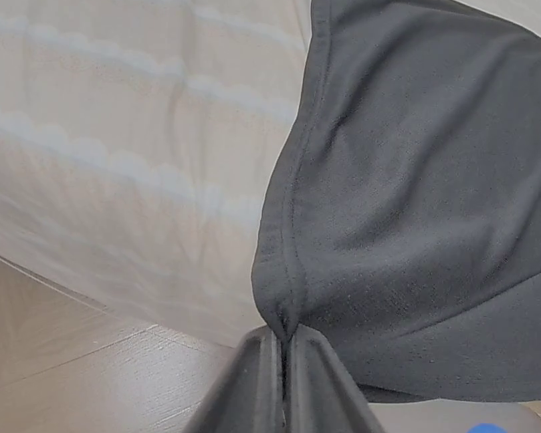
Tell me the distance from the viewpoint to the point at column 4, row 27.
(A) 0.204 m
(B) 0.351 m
A
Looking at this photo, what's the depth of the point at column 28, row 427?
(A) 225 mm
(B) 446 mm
B
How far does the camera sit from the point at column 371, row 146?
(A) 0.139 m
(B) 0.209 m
B
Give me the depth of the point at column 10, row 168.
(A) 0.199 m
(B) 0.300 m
A
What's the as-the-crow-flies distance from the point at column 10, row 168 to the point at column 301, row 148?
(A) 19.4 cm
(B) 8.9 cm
A
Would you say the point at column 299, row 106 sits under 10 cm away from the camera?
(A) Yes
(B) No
B
